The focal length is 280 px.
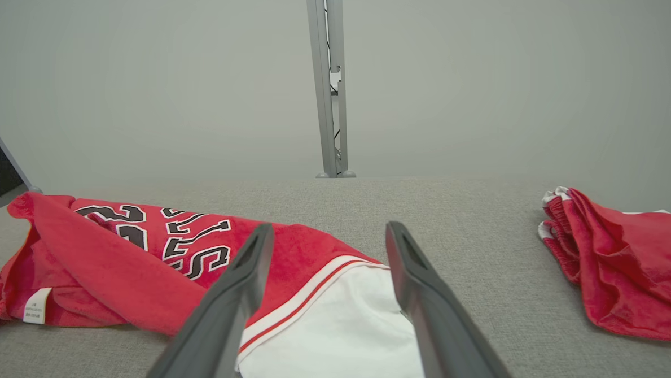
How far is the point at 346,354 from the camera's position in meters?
0.19

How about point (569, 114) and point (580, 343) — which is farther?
point (569, 114)

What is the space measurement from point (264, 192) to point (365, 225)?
0.18 m

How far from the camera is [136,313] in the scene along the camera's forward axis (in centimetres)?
19.5

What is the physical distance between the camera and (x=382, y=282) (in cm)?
22.1

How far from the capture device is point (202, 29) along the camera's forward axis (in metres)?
0.63

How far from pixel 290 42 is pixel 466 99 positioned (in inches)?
16.42

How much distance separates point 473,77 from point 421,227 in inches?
18.70

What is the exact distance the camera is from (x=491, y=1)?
570mm

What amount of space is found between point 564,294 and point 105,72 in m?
0.97

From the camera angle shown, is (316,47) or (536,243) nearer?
(536,243)

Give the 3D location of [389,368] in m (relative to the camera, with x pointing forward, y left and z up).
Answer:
(0.180, -0.036, -0.120)

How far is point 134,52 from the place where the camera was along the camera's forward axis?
0.65 metres

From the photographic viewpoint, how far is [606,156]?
26.91 inches

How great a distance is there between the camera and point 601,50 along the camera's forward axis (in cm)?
58.5

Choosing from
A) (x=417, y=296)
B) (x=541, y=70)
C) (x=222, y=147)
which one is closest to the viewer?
(x=417, y=296)

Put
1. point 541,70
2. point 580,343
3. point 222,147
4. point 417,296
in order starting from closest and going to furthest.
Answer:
1. point 417,296
2. point 580,343
3. point 541,70
4. point 222,147

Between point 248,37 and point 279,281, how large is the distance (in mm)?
591

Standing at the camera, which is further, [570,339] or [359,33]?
[359,33]

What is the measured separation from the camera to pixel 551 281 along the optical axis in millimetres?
247

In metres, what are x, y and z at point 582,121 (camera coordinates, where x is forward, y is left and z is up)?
(0.654, -0.567, 0.154)

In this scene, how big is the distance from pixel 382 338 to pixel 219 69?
68.3 centimetres

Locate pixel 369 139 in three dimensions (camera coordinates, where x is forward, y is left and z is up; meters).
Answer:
(0.725, -0.084, 0.126)
